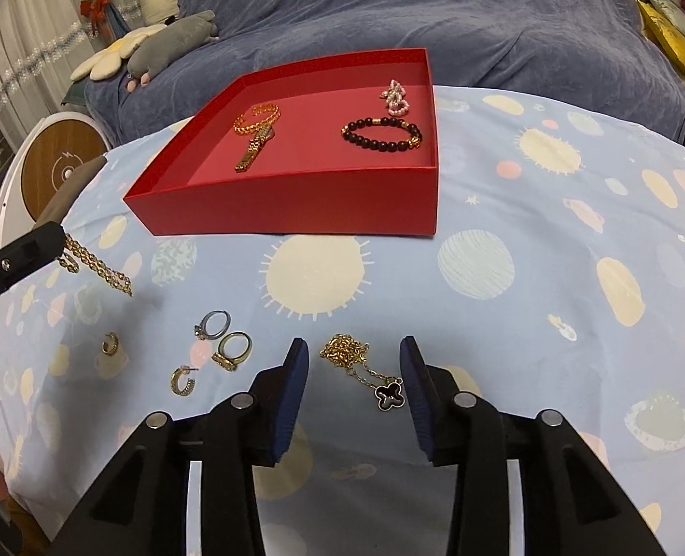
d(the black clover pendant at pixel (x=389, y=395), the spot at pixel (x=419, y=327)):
4 centimetres
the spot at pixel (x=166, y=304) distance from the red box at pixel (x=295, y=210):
12 centimetres
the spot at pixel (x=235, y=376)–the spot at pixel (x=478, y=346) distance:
13 centimetres
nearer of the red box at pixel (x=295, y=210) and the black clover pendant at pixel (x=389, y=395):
the black clover pendant
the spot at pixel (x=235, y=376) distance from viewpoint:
15 centimetres
